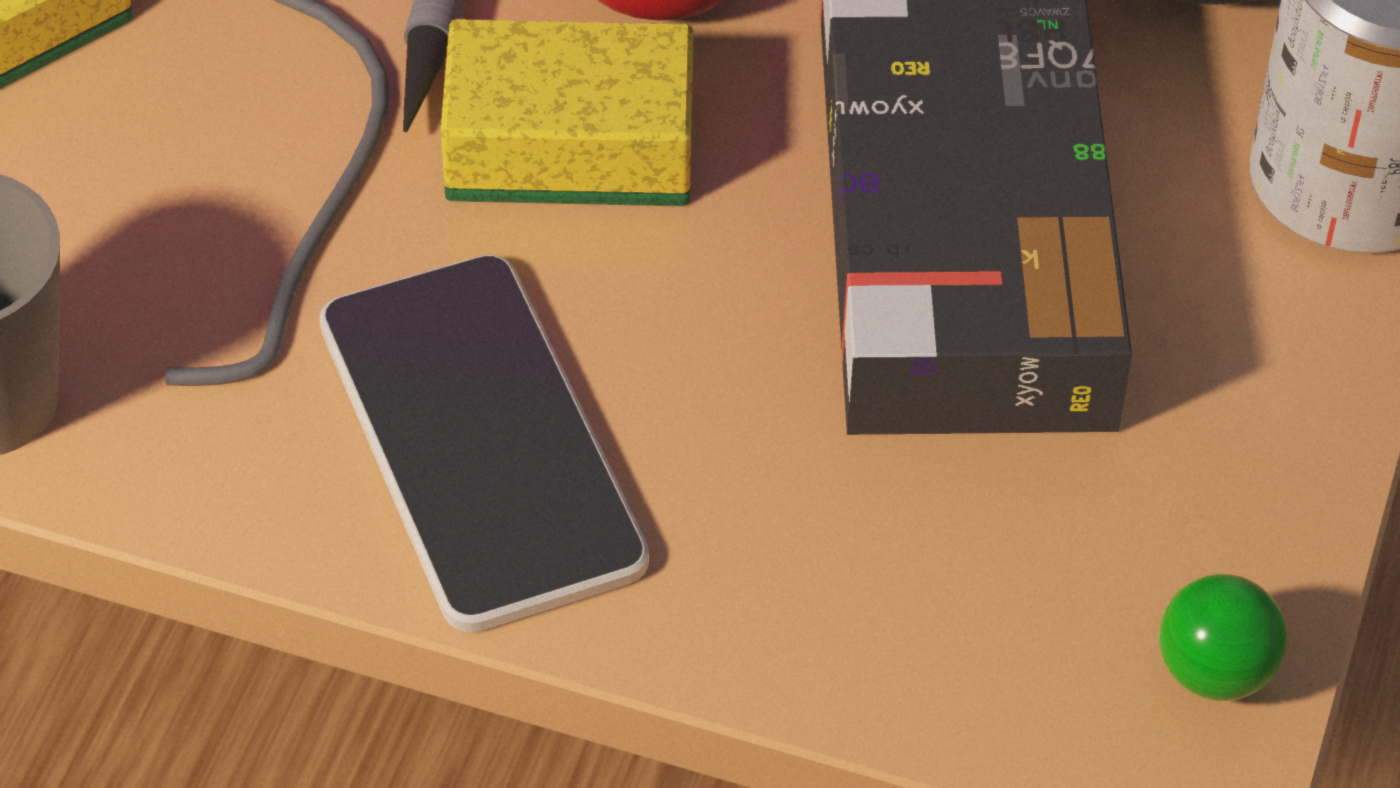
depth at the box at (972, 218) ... 1.2 metres
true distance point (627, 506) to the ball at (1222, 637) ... 0.2 metres
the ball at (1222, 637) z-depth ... 1.1 metres
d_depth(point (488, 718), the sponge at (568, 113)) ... 0.7 metres
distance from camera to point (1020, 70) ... 1.2 metres
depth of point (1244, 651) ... 1.1 metres
